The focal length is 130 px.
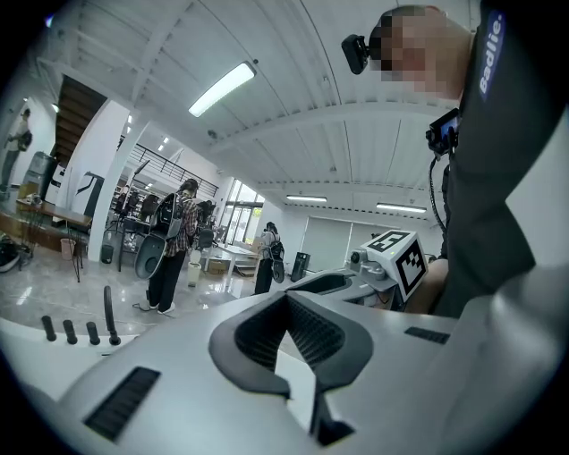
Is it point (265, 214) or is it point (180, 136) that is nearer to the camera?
point (180, 136)

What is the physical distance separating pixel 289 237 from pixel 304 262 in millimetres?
1227

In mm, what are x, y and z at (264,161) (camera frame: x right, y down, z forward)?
(-475, -1560, 2975)

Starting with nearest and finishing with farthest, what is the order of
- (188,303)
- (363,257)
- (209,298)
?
(363,257) → (188,303) → (209,298)

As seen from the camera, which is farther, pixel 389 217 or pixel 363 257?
pixel 389 217

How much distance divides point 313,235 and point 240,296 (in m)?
3.508

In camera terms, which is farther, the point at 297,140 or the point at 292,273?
the point at 292,273

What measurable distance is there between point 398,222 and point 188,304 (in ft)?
19.388

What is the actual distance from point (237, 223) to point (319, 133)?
500.7 centimetres

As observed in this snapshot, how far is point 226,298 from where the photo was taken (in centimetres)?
219.3

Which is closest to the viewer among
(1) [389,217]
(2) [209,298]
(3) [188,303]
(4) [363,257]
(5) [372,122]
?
(4) [363,257]

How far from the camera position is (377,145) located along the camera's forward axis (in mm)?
1653

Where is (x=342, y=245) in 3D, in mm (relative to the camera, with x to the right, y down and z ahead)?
(2096, 655, 4673)

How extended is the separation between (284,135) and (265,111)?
0.536m

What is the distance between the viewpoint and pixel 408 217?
3671 millimetres

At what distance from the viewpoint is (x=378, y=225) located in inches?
163.24

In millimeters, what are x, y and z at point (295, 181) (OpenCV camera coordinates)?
(313, -1283, 3669)

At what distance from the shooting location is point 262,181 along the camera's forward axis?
409.3 centimetres

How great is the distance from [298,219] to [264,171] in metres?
2.480

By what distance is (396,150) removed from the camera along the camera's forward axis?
1.580 metres

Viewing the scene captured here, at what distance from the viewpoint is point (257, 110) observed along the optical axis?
1.610m

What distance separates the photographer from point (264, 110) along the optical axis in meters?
1.591

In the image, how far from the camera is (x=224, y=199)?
20.989ft
